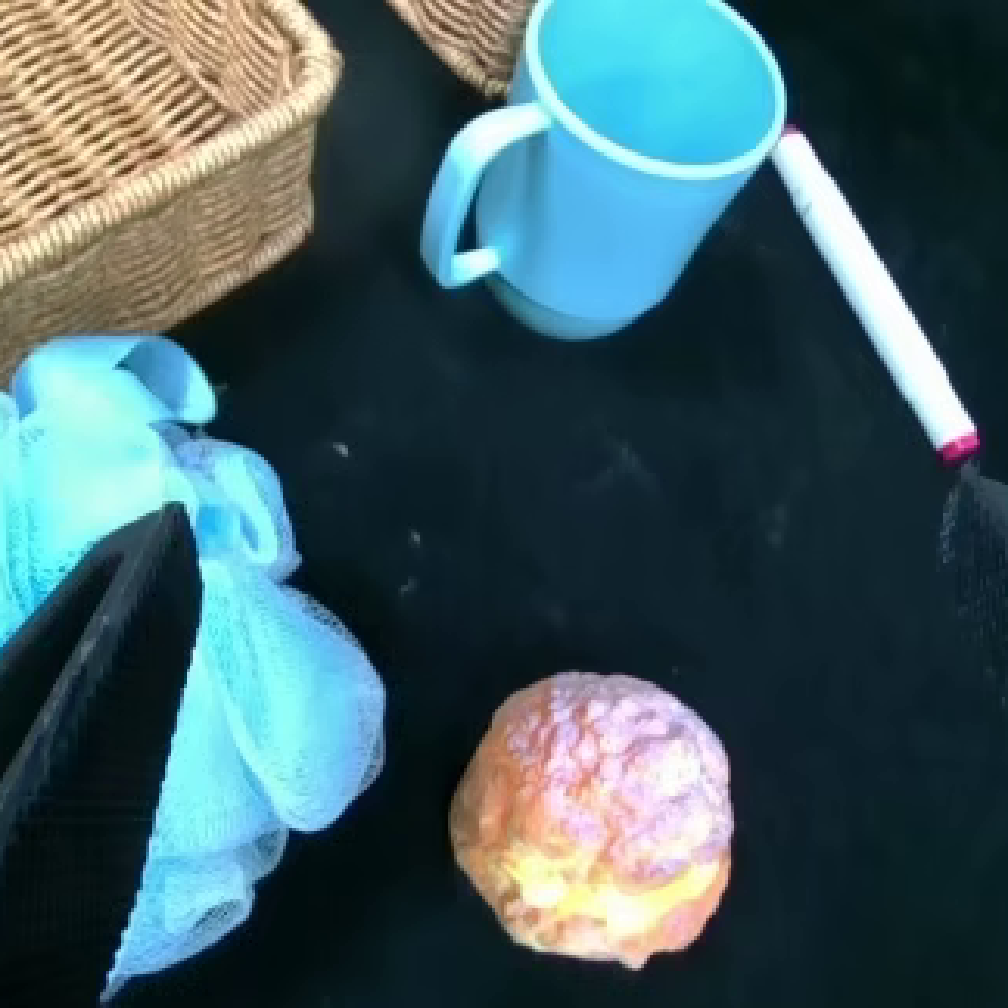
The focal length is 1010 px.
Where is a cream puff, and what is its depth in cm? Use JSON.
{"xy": [592, 816], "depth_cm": 24.4}
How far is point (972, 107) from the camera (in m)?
0.465
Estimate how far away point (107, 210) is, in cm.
25.7
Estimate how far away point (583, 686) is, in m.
0.262
